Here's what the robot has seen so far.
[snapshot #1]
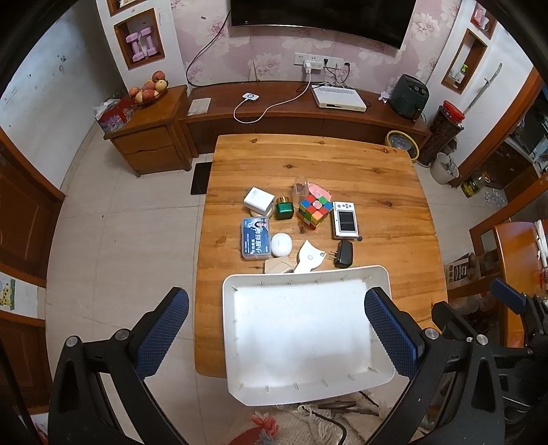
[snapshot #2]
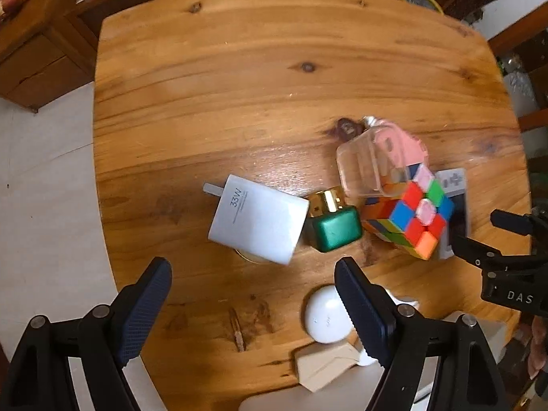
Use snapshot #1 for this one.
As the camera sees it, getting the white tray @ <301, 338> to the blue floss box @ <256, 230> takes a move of 9.3 cm to the left, 21.9 cm up and 5.1 cm forward.
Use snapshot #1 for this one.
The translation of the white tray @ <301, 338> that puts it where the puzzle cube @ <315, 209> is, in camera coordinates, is 3.0 cm to the right, 26.5 cm up and 5.4 cm forward.
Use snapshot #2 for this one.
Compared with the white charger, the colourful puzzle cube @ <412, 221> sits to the right in the photo.
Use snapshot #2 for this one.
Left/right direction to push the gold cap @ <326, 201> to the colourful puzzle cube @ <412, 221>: right.
